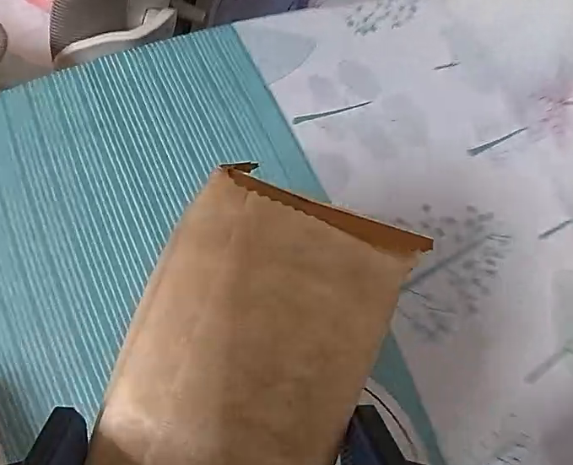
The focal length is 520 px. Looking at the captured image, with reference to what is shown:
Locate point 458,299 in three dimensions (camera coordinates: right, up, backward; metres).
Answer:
(0.111, -0.040, -0.320)

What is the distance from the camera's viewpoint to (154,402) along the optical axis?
0.313 ft

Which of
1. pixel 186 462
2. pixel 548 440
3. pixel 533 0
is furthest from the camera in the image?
pixel 533 0

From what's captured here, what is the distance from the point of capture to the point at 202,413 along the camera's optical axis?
0.095m

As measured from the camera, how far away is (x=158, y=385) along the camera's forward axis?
97mm

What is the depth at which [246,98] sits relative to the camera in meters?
0.328

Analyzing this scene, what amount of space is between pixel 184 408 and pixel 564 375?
1.076ft

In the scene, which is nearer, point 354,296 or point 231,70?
point 354,296

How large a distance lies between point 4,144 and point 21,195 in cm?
3.7

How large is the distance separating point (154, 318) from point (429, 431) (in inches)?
9.22

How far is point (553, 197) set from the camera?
0.380 meters

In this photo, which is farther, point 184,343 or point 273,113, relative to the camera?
point 273,113

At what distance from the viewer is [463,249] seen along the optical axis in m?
0.335

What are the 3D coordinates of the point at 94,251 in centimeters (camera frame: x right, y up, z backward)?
(-10.3, -0.9, -26.6)

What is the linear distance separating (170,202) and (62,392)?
0.394ft

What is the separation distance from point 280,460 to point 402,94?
0.323m

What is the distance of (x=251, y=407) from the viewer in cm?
9.6

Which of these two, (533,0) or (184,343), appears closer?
(184,343)

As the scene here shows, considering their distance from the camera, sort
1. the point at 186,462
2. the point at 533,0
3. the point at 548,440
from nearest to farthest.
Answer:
the point at 186,462, the point at 548,440, the point at 533,0

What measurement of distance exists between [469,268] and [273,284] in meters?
0.258

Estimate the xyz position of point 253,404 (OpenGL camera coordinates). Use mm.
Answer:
(-6, -33, -96)

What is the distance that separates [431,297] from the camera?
0.314 metres

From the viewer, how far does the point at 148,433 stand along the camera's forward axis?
0.093m
